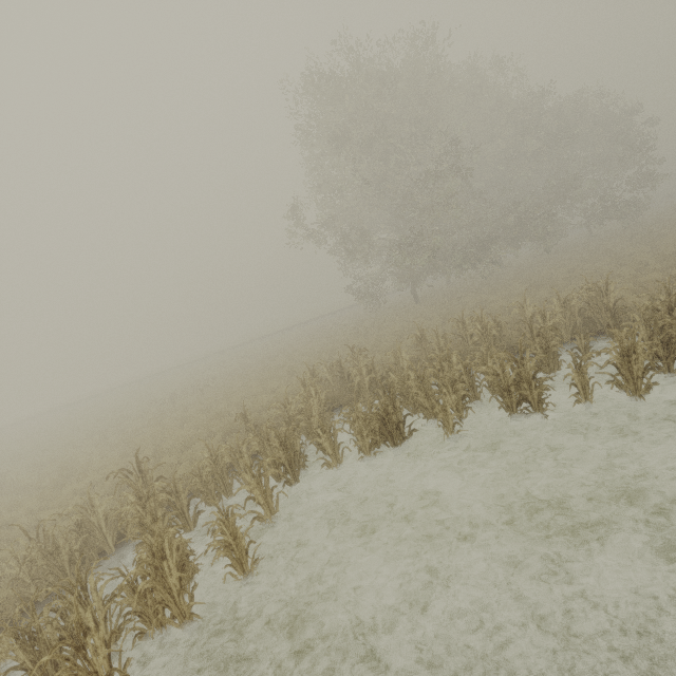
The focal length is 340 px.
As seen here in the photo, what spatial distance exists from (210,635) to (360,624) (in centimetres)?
248

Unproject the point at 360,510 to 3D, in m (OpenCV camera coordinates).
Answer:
(0.48, 3.68, 7.20)

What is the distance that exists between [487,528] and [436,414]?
3.11 metres

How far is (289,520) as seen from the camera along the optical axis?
7.48 meters

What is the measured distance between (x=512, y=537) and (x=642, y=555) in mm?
1606

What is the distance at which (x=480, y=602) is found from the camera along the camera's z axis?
468cm

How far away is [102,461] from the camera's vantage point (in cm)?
1341

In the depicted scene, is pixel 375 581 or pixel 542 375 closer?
pixel 375 581

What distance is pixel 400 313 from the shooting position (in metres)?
25.8

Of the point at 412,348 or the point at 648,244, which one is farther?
the point at 648,244

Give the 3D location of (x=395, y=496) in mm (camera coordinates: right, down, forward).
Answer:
(1241, 3428, 7289)

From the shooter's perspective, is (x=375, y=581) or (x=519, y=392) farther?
(x=519, y=392)

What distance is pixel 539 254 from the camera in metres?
30.2

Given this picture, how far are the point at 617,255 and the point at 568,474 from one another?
60.0ft

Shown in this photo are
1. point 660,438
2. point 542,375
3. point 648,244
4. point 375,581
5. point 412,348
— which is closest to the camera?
point 375,581

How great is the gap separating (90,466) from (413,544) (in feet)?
43.5

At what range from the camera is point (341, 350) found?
63.6 ft

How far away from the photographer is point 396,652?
4.43 metres

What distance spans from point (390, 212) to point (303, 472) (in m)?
21.3

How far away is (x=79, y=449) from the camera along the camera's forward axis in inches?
673

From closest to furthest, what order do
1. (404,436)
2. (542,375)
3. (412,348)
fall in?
(404,436)
(542,375)
(412,348)

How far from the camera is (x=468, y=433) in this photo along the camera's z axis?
852 centimetres

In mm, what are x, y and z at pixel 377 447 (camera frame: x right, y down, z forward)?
(989, 2729, 8438)
